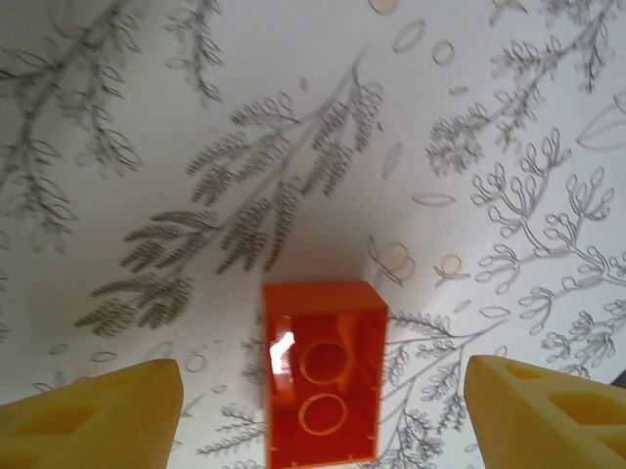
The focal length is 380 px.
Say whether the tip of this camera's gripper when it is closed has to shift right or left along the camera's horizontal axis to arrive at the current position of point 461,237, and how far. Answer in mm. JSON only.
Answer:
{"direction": "right", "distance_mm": 44}

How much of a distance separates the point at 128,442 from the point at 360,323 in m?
0.058

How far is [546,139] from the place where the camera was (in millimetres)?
119

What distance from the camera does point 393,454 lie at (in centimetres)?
13.7

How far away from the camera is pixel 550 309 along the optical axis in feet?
0.440

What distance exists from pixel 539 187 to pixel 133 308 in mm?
131

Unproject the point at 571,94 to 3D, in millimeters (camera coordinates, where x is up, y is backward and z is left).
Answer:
(44, -117, -79)

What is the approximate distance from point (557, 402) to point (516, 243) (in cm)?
6.6

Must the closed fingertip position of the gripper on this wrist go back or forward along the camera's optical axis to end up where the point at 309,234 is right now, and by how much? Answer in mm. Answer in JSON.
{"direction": "forward", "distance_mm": 19}

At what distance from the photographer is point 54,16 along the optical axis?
0.090m

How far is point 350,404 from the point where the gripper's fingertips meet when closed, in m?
0.018

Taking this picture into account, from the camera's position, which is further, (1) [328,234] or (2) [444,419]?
(2) [444,419]

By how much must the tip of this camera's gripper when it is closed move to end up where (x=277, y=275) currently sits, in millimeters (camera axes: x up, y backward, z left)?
(22, -20, 13)

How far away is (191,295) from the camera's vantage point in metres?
0.111

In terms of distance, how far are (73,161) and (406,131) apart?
0.090 metres

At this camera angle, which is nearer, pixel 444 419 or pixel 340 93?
pixel 340 93

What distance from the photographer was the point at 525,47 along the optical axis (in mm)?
111

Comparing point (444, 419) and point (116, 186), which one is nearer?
point (116, 186)

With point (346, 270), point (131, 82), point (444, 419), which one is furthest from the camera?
point (444, 419)

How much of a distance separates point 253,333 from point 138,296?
3.5 cm

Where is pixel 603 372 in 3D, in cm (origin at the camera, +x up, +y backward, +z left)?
(-5.3, -14.6, -11.1)

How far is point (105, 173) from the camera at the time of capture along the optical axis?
9.9cm

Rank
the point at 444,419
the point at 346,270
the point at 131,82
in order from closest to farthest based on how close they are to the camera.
the point at 131,82 → the point at 346,270 → the point at 444,419

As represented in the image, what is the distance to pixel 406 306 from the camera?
0.406ft

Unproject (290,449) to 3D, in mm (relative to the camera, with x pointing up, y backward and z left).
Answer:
(-58, -103, 7)

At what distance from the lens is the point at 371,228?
0.116m

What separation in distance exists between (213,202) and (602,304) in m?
0.141
